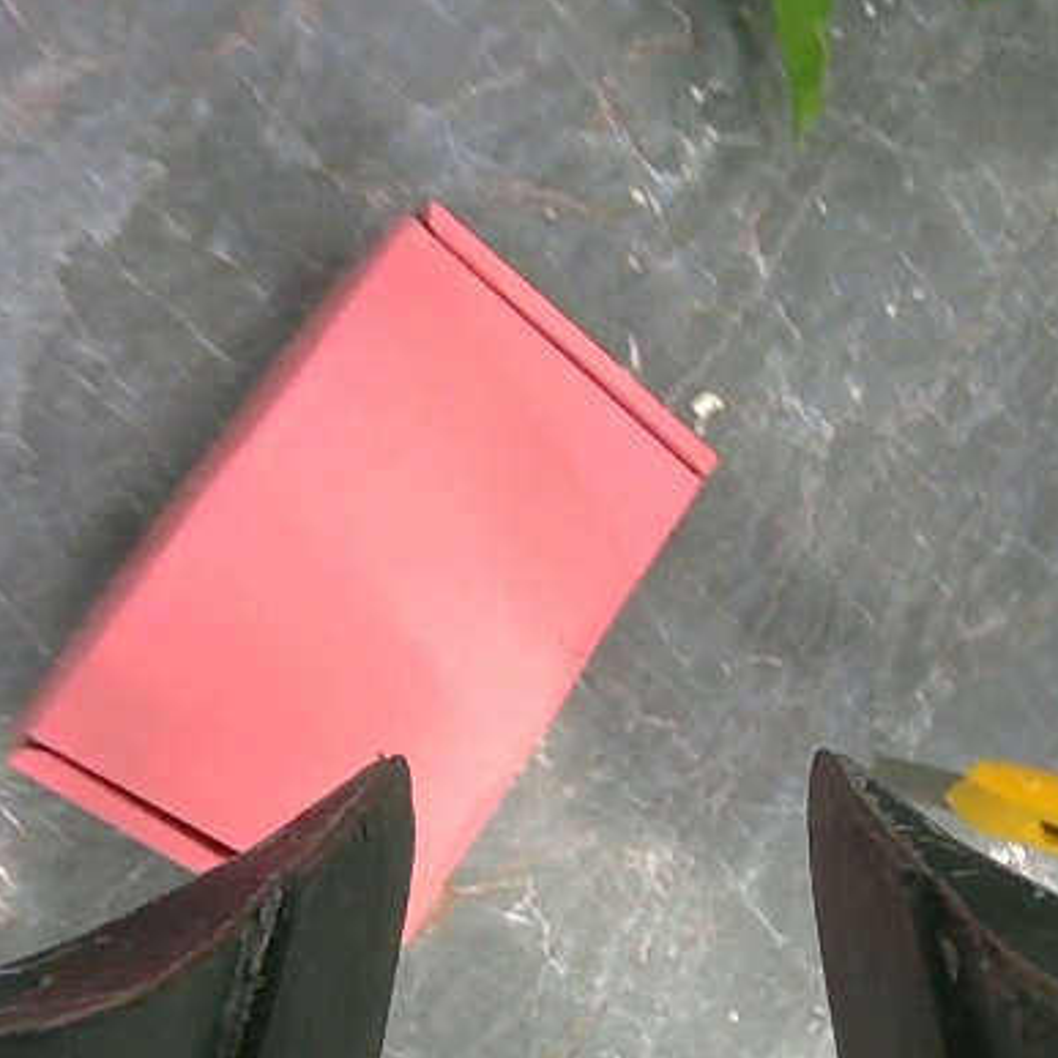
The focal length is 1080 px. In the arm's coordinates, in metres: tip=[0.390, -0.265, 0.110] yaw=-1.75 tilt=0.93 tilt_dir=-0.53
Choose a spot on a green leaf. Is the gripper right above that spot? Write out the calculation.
Green leaf: at (805, 64)
Where the gripper would land: (462, 742)
Gap right in the picture ≈ 0.079 m
Gap up in the picture ≈ 0.149 m
Picture right, in the arm's axes = (cos(yaw), sin(yaw)) = (cos(-1.75), sin(-1.75)) = (-0.178, -0.984)
Picture up, in the arm's axes = (-sin(yaw), cos(yaw)) = (0.984, -0.178)
Move = gap right · picture right + gap up · picture up = 0.079 · (-0.178, -0.984) + 0.149 · (0.984, -0.178) = (0.133, -0.104) m
Target = tip + move = (0.390, -0.265) + (0.133, -0.104) = (0.523, -0.369) m
Length of the move = √(0.133² + (-0.104)²) = 0.169 m
Lined up (within 0.02 m)? 0.169 ≥ 0.02, so no
